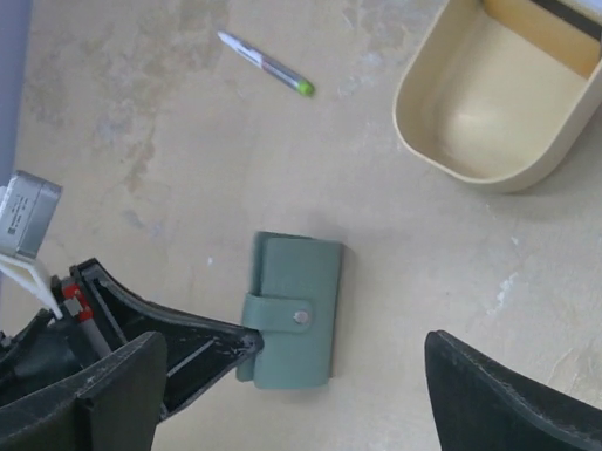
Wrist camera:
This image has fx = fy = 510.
Is the arm lined up on the pen, give or take 50 millimetres? Reply YES or NO.
Answer:
NO.
I need the approach-axis distance from the fingertips to the beige oval tray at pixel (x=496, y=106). Measure in millimetres. Roughly is fine. Number only.
Answer:
205
Is the pen still farther away than 220 millimetres along the line the tool tip is pointing? Reply YES or NO.
Answer:
YES.
